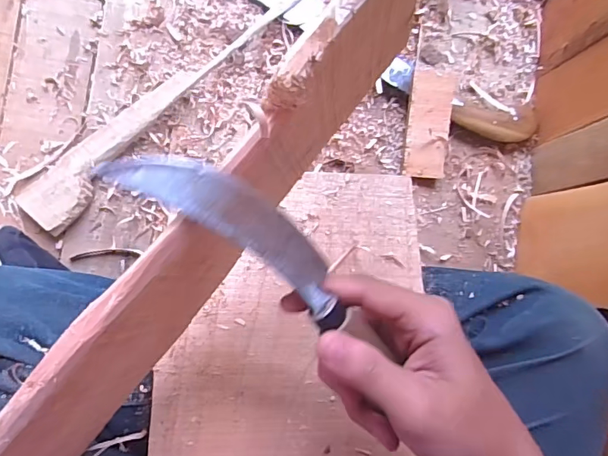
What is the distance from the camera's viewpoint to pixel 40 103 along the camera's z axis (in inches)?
20.35

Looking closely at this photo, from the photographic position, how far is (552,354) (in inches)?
13.78

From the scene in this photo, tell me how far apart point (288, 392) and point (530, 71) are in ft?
1.607

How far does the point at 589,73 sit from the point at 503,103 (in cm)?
9.9

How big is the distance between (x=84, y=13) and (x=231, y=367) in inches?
17.10

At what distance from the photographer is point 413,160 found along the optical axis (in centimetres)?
54.2

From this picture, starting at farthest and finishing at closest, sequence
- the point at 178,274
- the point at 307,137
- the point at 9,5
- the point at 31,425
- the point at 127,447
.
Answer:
the point at 9,5 → the point at 127,447 → the point at 307,137 → the point at 178,274 → the point at 31,425

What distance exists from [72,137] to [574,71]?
54.8 centimetres

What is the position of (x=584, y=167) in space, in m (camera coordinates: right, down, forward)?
(0.283, -0.061, 0.479)

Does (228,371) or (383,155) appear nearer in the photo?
(228,371)

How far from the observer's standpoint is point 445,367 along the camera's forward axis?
224 mm

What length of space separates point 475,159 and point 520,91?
10.6 cm

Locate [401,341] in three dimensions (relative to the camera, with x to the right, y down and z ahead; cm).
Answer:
(5.0, 5.8, 24.2)

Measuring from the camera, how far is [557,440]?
348 millimetres

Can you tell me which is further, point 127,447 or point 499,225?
point 499,225

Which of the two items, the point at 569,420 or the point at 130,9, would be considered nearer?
the point at 569,420

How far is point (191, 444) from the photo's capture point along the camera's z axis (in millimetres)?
317

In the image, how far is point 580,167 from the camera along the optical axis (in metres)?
0.484

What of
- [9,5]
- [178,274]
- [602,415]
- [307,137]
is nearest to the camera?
[178,274]

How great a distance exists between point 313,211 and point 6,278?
22.4 centimetres

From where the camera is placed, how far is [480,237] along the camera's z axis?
556 millimetres

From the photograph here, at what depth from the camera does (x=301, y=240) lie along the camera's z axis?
0.216 meters

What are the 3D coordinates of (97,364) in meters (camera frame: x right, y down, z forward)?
(-0.091, 0.060, 0.209)
